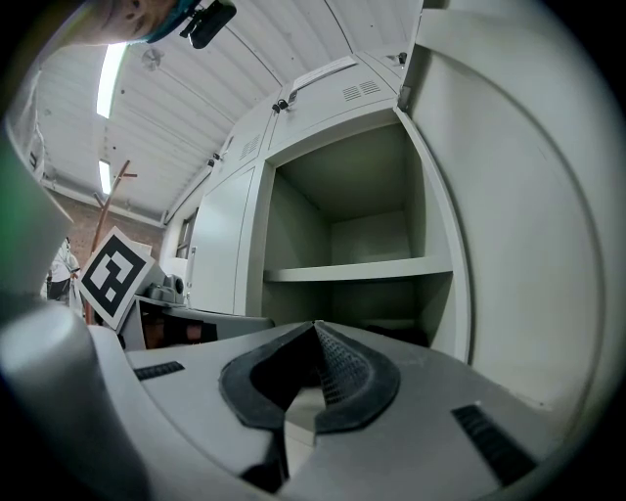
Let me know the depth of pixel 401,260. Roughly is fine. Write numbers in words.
one hundred sixty-two millimetres
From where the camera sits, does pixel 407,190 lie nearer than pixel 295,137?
nope
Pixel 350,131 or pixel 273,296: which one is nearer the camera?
pixel 350,131
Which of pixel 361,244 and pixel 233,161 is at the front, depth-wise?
pixel 233,161
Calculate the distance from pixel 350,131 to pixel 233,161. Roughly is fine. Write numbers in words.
three hundred thirty-one millimetres
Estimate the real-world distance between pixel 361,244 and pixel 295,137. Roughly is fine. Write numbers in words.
four hundred twenty millimetres
